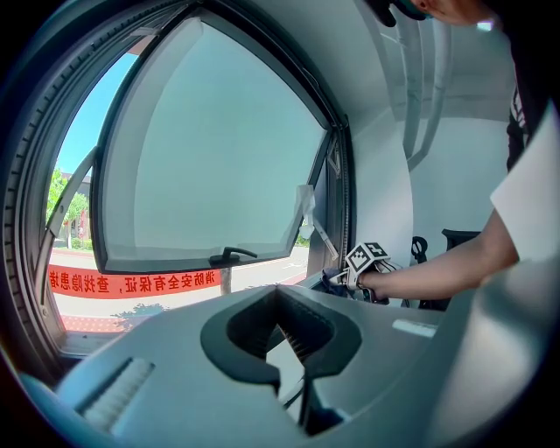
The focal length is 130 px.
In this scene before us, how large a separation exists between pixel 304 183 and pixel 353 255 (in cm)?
48.6

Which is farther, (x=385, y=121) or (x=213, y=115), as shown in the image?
(x=385, y=121)

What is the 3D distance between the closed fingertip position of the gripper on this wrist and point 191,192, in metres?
0.374

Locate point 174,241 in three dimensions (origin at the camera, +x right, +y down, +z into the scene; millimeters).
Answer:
(-318, 60, 342)

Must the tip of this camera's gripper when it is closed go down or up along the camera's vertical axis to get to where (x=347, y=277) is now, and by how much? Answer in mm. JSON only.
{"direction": "down", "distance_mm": 92}

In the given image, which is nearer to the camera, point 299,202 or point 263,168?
point 263,168

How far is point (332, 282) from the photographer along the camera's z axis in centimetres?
37.4

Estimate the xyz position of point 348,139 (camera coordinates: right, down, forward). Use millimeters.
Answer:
(385, -456, 606)

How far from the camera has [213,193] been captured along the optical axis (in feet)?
1.275

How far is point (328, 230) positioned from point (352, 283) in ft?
1.266

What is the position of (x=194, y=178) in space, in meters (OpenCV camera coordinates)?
(-0.240, -0.125, 0.332)

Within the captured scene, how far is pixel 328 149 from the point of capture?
66.0 centimetres

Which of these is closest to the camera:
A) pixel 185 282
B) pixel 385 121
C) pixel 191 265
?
pixel 191 265

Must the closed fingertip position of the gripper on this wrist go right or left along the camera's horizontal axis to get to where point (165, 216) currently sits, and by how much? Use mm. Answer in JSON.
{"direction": "left", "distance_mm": 324}

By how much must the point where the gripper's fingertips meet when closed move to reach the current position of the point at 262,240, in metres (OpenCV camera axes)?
(-0.084, 0.029, 0.497)

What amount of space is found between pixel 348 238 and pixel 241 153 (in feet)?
1.863

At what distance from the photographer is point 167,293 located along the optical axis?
2838mm

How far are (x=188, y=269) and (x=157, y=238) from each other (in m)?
0.138

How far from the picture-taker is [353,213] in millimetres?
585

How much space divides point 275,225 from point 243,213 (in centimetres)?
19.2

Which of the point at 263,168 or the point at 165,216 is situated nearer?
the point at 165,216

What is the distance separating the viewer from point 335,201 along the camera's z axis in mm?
628

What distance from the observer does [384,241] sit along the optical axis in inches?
19.22

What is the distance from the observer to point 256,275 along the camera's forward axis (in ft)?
13.176

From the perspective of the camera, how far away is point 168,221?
315 mm

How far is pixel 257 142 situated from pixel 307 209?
39.6 centimetres

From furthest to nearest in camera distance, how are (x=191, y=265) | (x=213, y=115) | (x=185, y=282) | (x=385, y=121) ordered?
1. (x=185, y=282)
2. (x=385, y=121)
3. (x=191, y=265)
4. (x=213, y=115)
